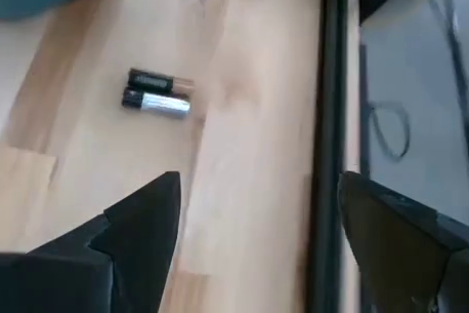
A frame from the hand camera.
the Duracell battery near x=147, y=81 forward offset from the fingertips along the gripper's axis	14.5 centimetres
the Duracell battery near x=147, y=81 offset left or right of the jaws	left by 6.9 centimetres
